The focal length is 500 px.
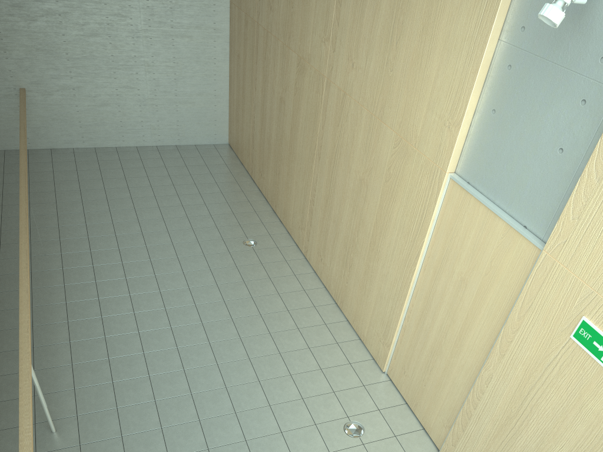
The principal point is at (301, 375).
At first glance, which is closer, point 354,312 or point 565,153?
point 565,153

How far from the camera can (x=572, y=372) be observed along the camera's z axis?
9.55 ft

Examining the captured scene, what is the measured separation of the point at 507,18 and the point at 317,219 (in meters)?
3.07

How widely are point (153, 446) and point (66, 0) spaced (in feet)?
21.2

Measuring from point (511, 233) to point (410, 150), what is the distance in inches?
49.6

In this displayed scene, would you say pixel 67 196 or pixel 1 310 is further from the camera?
pixel 67 196

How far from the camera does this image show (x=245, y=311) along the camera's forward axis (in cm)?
550

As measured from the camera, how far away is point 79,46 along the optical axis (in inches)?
279

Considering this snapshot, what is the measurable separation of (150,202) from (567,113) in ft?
18.5

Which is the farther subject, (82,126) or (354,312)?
(82,126)

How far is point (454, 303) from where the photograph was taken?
12.6 feet

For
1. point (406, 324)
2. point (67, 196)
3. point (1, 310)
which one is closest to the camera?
point (406, 324)

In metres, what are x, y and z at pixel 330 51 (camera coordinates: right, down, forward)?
(0.28, -3.15, 4.85)

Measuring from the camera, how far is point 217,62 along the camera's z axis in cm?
784

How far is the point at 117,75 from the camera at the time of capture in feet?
24.6

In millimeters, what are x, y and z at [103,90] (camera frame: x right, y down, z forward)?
(-2983, -4311, 7554)

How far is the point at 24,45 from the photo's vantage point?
6.86 metres

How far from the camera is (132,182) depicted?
7342 mm

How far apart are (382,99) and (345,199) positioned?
108 centimetres

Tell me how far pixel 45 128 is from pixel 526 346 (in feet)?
25.6

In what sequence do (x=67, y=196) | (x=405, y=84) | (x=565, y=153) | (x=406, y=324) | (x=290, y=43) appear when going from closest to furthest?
(x=565, y=153), (x=405, y=84), (x=406, y=324), (x=290, y=43), (x=67, y=196)

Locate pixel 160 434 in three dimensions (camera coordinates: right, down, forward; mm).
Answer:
(-1184, 495, 4199)

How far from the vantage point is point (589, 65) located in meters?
2.56
